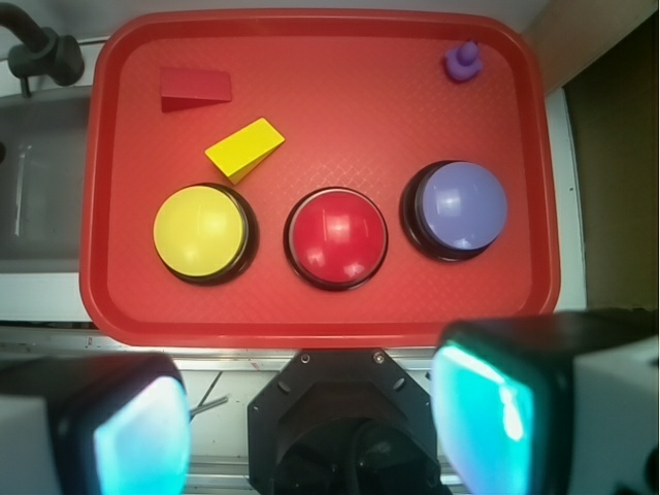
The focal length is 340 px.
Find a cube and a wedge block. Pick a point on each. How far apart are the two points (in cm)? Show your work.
Cube: at (245, 147), depth ~ 28.3 cm
Wedge block: at (194, 88), depth ~ 29.8 cm
Offset in the image plane ~ 7.8 cm
Depth offset = 29.8 - 28.3 = 1.5 cm
Total distance = sqrt(offset in the image plane**2 + depth offset**2) = sqrt(7.8**2 + 1.5**2) = 7.9 cm
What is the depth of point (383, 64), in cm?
31.2
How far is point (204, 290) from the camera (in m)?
0.288
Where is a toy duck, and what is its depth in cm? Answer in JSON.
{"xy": [463, 63], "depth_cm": 29.7}
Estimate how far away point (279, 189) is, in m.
0.297
